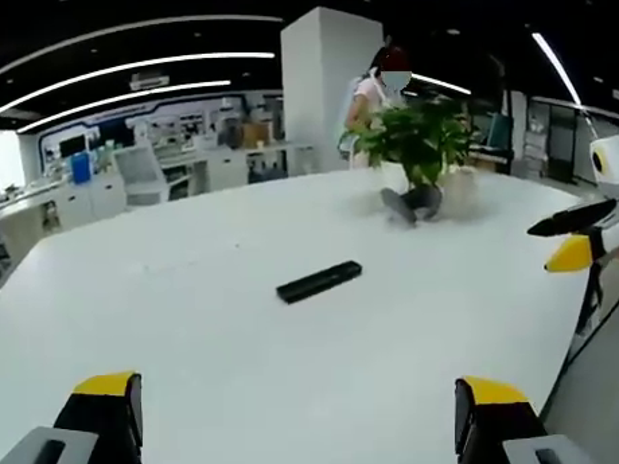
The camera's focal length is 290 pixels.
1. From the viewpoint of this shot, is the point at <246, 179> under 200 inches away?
Yes
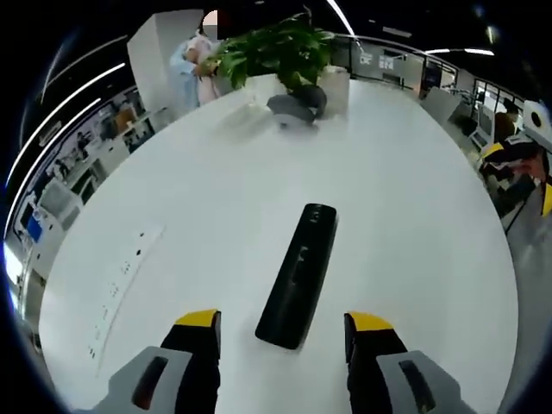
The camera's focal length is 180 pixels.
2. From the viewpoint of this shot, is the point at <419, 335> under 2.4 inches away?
No
